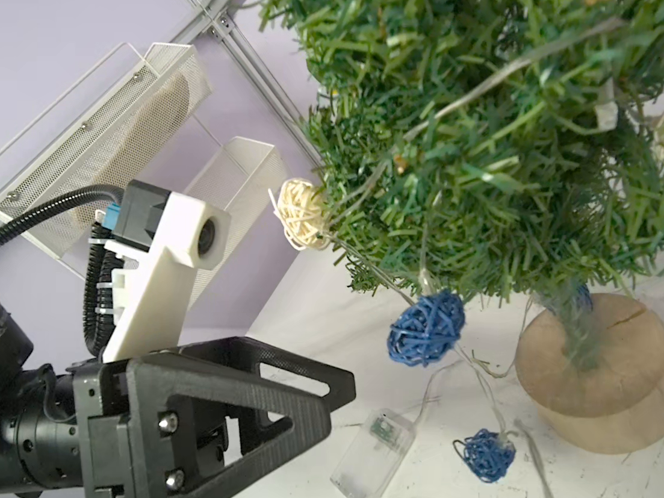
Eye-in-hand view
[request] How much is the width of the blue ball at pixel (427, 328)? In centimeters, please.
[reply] Around 2 centimeters.
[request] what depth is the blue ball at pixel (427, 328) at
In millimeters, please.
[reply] Around 166 millimeters.
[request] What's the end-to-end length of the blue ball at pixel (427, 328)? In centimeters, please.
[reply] Around 4 centimeters.
